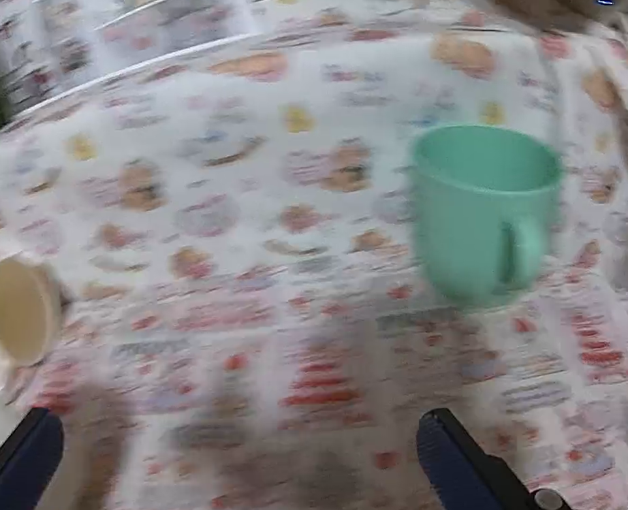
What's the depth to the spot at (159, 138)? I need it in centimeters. 22.9 centimeters.
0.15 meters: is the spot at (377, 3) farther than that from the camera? Yep.
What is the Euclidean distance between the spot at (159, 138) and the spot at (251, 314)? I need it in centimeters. 12.5 centimeters.
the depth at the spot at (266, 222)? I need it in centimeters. 28.2 centimeters.
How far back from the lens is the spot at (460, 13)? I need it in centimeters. 25.6 centimeters.
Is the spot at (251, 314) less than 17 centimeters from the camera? Nope.
